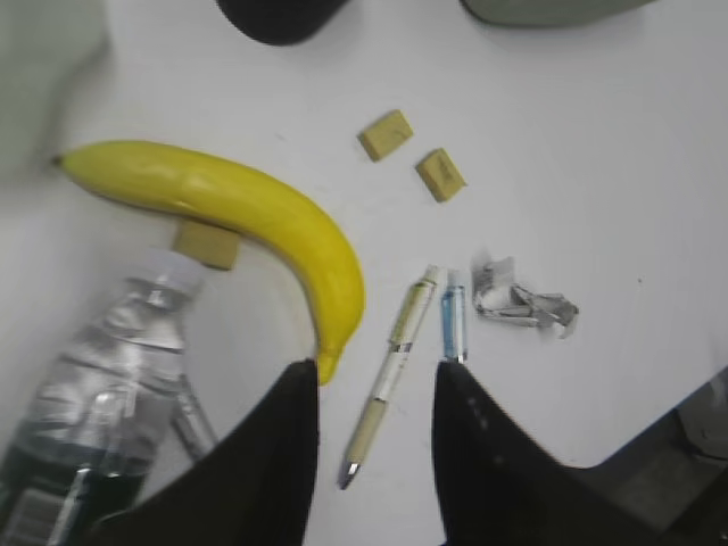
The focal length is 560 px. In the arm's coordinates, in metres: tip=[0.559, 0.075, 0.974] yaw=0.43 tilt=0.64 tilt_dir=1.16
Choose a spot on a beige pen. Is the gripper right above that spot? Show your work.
Beige pen: at (387, 375)
Going straight down, the gripper lands at: (187, 330)
Offset right in the image ≈ 0.122 m
Offset up in the image ≈ -0.034 m
Image right, in the arm's axes = (cos(yaw), sin(yaw)) = (cos(0.43), sin(0.43)) = (0.909, 0.417)
Image up, in the arm's axes = (-sin(yaw), cos(yaw)) = (-0.417, 0.909)
Move = offset right * image right + offset up * image up = 0.122 * (0.909, 0.417) + (-0.034) * (-0.417, 0.909) = (0.125, 0.020) m
Target = tip + move = (0.559, 0.075) + (0.125, 0.020) = (0.684, 0.095) m
Distance to move = sqrt(0.125^2 + 0.020^2) = 0.127 m
Lined up (within 0.02 m)? 0.127 >= 0.02, so no
